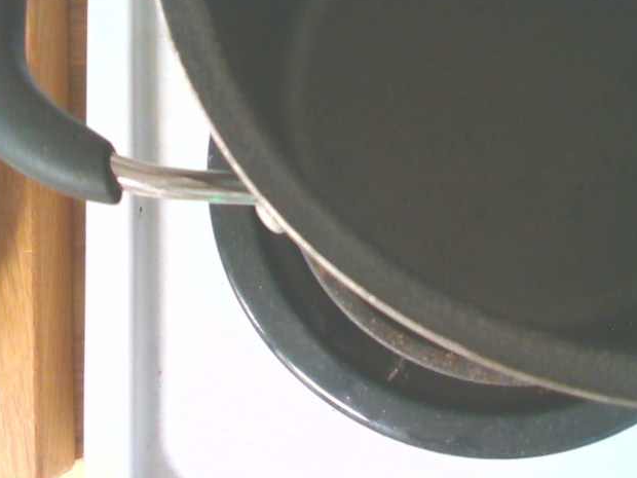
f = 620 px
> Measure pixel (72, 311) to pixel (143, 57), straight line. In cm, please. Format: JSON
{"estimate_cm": 9.0}
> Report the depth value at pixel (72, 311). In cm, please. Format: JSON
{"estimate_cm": 21.3}
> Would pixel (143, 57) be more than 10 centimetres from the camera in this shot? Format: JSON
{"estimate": true}
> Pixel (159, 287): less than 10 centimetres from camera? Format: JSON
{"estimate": false}
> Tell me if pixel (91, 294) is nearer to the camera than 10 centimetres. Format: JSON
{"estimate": false}
